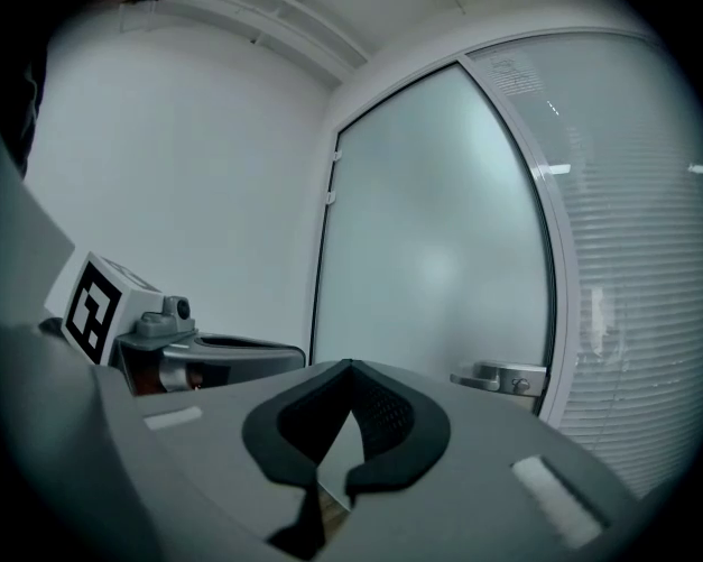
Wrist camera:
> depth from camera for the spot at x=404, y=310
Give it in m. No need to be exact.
0.49
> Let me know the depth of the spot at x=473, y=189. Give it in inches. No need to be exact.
15
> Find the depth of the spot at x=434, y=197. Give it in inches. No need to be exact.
18
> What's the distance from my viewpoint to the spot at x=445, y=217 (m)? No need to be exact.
0.43
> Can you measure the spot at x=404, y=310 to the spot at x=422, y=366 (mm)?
171
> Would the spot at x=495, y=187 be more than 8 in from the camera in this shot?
Yes.
